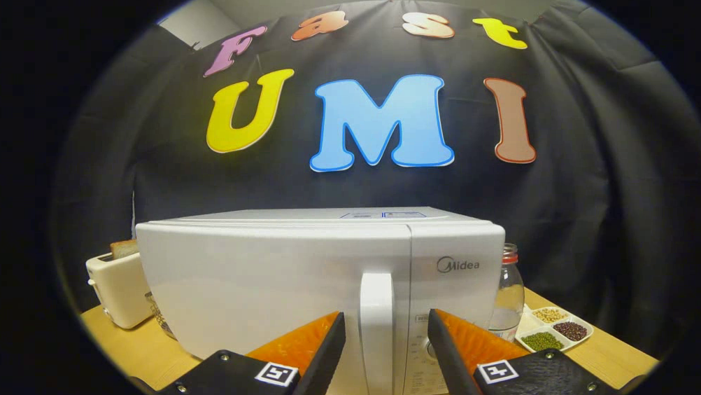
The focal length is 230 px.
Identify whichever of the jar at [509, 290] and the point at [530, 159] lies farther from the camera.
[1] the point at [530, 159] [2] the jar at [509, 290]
[1]

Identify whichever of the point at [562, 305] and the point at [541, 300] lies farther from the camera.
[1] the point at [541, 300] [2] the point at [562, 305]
[2]

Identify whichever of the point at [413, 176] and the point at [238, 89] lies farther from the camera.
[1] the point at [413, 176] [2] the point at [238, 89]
[2]

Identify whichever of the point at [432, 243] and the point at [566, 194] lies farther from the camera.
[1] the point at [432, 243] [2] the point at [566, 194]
[2]

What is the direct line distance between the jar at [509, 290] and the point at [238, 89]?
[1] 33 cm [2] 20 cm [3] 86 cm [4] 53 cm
[3]

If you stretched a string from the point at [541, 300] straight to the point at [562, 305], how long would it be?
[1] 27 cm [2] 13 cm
[1]

